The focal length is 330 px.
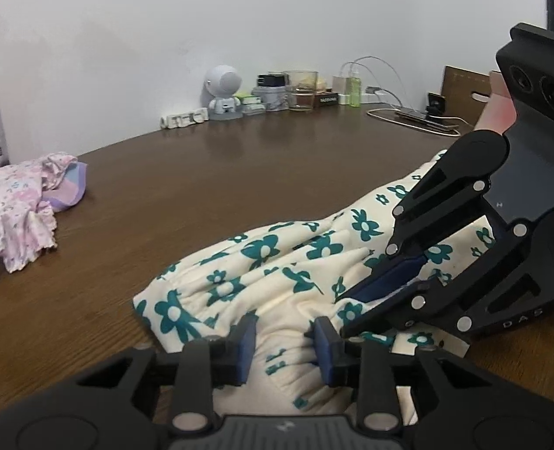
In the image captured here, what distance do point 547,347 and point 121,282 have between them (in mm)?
322

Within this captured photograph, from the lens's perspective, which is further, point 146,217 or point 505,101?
point 505,101

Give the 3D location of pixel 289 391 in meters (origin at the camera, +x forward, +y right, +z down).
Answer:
(0.127, 0.005, 0.072)

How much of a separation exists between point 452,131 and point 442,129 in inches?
1.04

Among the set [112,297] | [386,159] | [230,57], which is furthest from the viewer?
[230,57]

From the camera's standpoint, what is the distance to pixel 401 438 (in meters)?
0.049

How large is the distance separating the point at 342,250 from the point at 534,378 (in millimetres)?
159

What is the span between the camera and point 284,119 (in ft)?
2.350

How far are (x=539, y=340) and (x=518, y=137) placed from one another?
14.1 centimetres

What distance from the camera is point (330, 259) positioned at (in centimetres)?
20.0

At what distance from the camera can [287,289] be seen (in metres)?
0.179

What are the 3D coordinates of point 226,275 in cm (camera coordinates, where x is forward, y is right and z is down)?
(18.4, -2.9, 2.9)

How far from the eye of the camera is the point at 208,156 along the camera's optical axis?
1.603 ft

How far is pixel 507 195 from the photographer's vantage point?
136 mm

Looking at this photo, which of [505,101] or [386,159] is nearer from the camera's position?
[386,159]

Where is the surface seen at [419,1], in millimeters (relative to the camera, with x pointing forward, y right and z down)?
(1124, 635, -1045)

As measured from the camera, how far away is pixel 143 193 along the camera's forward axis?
0.375 meters

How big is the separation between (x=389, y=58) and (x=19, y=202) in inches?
51.57

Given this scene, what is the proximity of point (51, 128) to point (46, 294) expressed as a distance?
0.492 meters

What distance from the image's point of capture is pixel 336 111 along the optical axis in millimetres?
813

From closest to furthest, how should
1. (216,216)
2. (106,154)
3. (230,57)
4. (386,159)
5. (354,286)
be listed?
(354,286) → (216,216) → (386,159) → (106,154) → (230,57)

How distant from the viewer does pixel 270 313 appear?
16.6 cm

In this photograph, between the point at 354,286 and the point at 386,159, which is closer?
the point at 354,286
